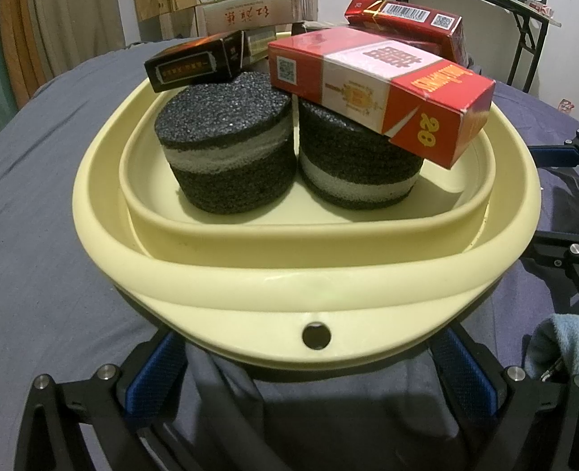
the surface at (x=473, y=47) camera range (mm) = 1347
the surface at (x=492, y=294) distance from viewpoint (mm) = 110
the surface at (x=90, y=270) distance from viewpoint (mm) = 125
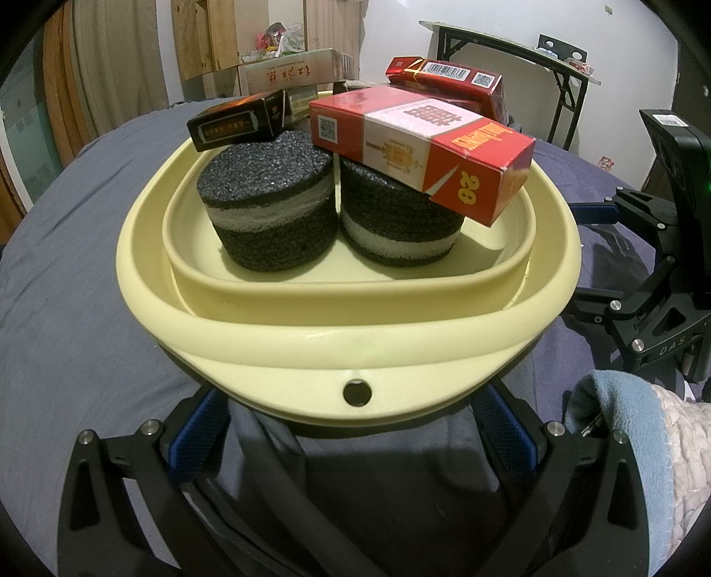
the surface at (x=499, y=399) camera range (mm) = 87
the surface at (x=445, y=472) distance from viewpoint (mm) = 86
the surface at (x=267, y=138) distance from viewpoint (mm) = 122
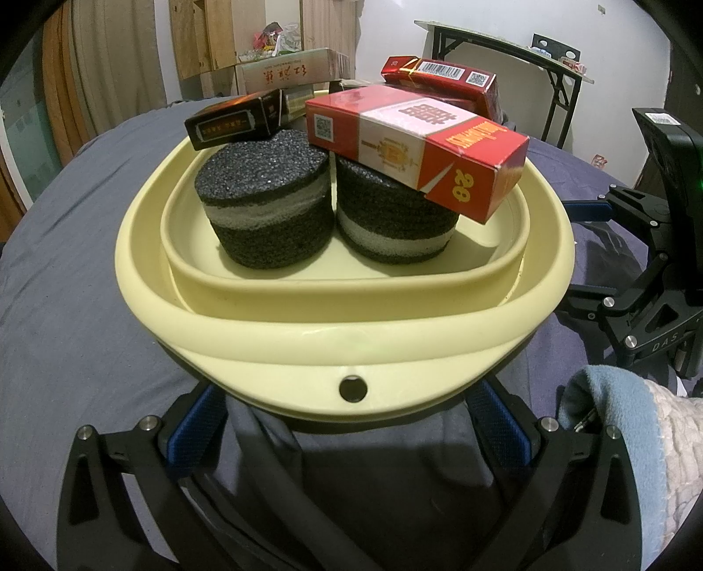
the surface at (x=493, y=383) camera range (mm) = 94
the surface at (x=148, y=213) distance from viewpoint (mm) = 121
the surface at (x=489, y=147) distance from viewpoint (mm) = 79
